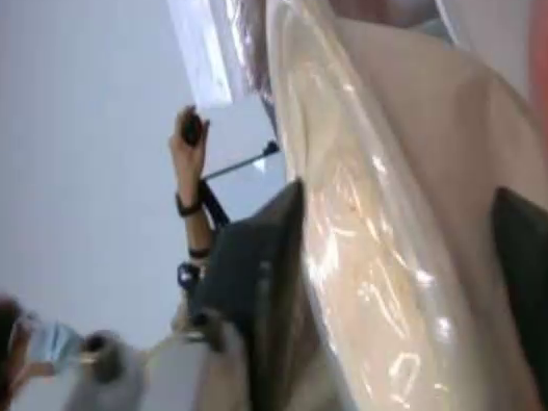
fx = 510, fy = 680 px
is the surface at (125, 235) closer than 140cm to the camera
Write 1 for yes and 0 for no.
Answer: 0
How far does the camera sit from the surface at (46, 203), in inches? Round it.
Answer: 148in.
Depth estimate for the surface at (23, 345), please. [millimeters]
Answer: 1098mm.
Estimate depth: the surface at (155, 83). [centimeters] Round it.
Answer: 372cm.
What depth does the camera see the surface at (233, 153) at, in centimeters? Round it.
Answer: 335cm.
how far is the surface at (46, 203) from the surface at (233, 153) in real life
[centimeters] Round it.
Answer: 138cm.
